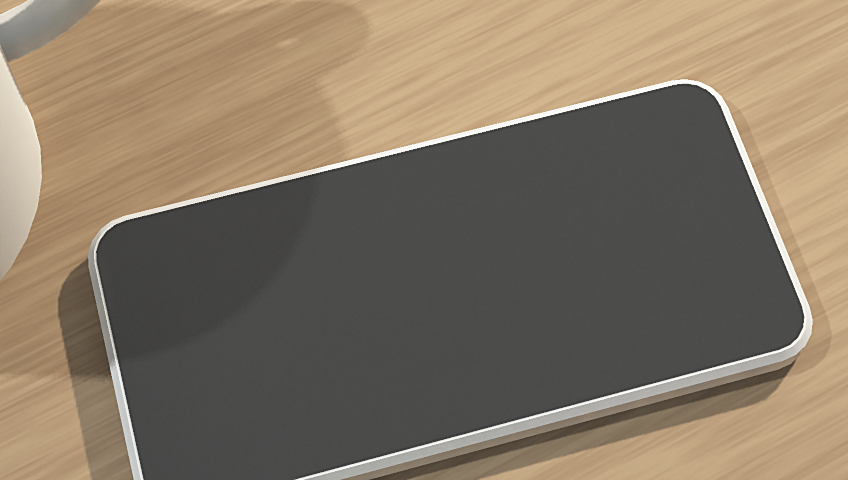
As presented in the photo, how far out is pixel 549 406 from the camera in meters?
0.337

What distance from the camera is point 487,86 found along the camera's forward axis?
378 millimetres

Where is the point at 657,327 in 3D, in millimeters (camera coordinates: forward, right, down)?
(344, 48, 18)

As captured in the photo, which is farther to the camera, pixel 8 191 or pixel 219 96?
pixel 219 96

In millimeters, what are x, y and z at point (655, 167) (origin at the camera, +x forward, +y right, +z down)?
(360, 50, -16)

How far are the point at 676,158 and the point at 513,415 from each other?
6.9 cm

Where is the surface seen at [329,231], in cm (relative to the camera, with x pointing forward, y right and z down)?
(35.4, -2.0, -0.2)

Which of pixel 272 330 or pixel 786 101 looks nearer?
pixel 272 330

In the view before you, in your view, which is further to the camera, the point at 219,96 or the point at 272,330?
the point at 219,96

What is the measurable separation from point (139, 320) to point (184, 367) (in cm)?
1.4

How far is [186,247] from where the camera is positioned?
352 mm

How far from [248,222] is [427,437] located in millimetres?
61

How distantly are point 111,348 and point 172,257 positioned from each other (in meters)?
0.023

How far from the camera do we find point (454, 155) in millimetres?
361

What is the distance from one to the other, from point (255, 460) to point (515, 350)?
0.057 metres

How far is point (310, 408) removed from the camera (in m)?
0.337

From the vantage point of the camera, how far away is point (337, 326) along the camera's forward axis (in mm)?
345

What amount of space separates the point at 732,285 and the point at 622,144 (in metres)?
0.039

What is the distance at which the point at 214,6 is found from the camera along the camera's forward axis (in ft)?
1.271

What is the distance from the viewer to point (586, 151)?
1.186ft

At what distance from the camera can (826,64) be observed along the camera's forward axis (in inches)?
14.97
